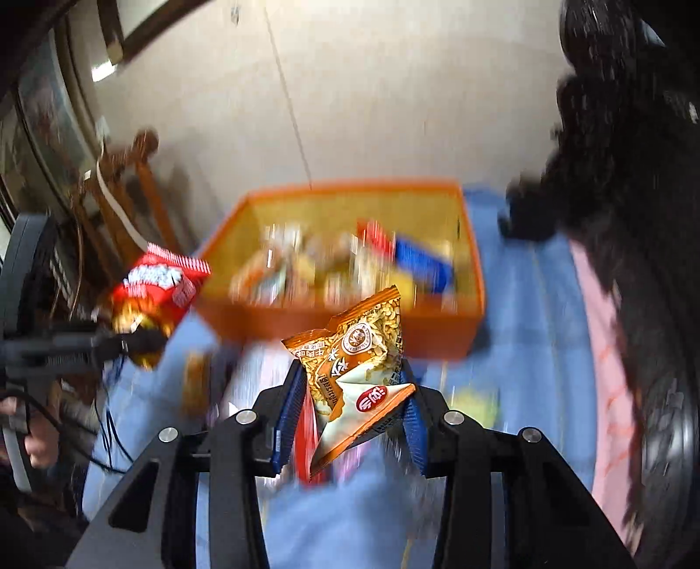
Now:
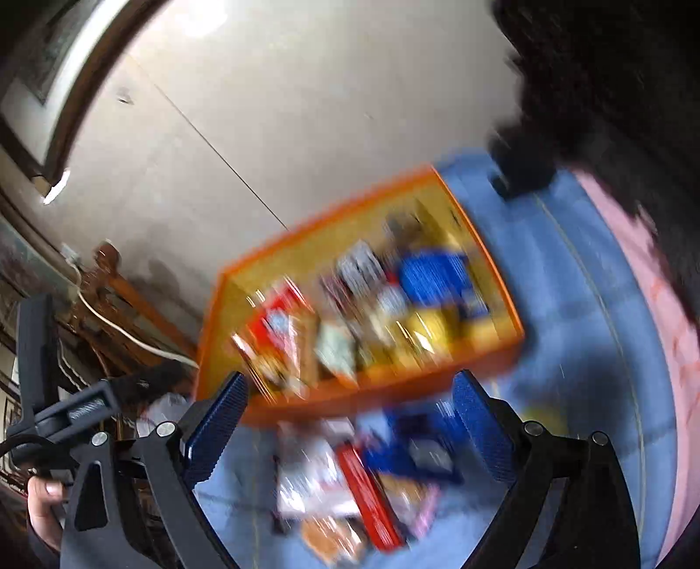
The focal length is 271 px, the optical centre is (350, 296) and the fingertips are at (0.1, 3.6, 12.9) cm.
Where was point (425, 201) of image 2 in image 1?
[440, 208]
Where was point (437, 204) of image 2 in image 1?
[449, 215]
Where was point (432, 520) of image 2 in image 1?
[355, 469]
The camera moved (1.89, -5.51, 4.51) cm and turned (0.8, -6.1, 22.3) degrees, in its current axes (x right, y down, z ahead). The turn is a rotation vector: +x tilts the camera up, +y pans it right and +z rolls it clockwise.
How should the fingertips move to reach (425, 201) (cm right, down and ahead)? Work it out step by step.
Match in image 1: (440, 208)
Lens distortion: too large to triangulate
Estimated depth ~ 29.9 cm
Right of the camera ~ 8.8 cm
Down from the camera ~ -11.2 cm
Offset = (right, down, depth) - fingertips = (8.8, -11.2, 29.9) - (0.1, 3.6, 12.9) = (8.7, -14.8, 17.0) cm
Would closing now pinch that exact spot? no
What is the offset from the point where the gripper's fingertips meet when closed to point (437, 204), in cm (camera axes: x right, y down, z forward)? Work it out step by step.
Match in image 1: (449, 215)
Lens distortion: too large to triangulate
Estimated depth ~ 30.0 cm
Right of the camera ~ 10.4 cm
Down from the camera ~ -11.0 cm
Offset = (right, down, depth) - fingertips = (10.4, -11.0, 30.0) - (0.1, 3.6, 12.9) = (10.3, -14.6, 17.1) cm
Would closing now pinch that exact spot? no
